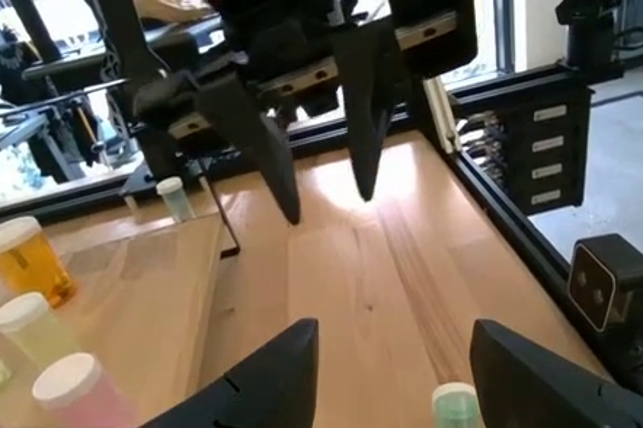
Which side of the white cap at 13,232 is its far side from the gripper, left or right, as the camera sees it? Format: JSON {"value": "left"}
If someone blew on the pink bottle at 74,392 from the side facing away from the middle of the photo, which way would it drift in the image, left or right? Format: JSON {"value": "right"}
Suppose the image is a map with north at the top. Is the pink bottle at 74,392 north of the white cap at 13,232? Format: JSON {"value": "no"}
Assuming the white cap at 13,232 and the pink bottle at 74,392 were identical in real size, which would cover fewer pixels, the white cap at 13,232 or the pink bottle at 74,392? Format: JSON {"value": "the white cap"}
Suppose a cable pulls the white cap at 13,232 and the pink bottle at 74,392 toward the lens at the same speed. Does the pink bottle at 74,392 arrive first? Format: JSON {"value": "yes"}
